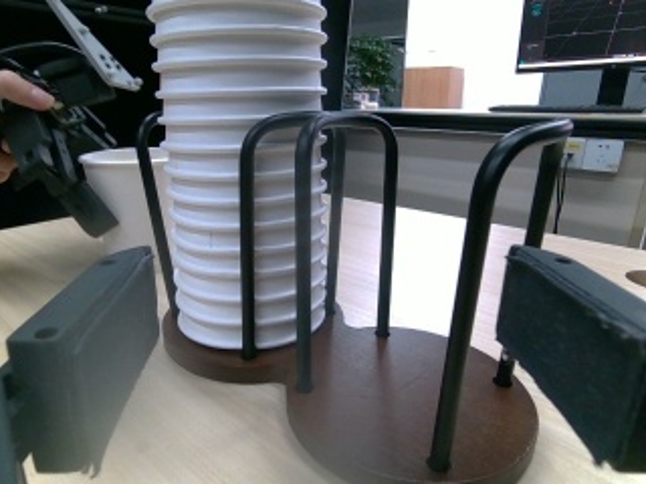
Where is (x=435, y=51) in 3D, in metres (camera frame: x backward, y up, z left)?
(-4.175, 1.783, -1.038)

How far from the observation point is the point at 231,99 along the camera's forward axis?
0.607 feet

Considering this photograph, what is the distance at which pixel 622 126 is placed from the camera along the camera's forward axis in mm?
944

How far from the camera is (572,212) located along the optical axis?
4.366ft

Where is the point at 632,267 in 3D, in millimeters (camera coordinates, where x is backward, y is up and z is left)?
(-387, -21, -259)

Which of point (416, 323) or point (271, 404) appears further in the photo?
point (416, 323)

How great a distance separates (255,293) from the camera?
0.699 ft

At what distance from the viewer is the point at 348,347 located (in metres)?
0.23

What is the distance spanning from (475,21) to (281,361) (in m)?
4.40

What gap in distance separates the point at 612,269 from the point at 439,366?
0.811ft

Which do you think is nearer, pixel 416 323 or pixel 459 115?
pixel 416 323

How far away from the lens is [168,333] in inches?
9.35

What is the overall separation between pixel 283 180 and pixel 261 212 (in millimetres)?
18

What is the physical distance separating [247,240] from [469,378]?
0.12 meters

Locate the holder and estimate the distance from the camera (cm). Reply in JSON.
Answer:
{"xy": [408, 402], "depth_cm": 19.1}

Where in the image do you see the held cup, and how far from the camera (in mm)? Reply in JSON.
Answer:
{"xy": [116, 186], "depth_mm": 326}

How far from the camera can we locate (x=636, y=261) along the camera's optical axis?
1.320 ft

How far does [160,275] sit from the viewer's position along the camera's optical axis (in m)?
0.35

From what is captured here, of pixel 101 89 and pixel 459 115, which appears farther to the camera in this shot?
pixel 459 115
